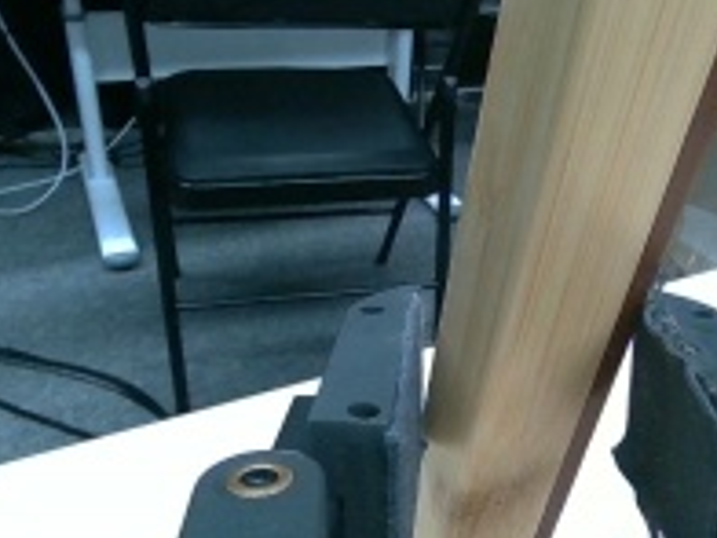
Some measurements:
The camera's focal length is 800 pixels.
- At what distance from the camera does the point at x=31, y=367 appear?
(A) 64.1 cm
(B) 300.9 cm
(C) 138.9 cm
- C
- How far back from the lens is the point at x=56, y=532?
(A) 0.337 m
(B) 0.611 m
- A
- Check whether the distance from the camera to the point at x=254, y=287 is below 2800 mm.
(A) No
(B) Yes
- B
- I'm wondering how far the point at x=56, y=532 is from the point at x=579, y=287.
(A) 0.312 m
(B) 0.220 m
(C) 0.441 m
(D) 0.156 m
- A
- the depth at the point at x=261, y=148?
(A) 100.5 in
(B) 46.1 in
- B
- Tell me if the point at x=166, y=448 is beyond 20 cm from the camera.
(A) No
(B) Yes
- B
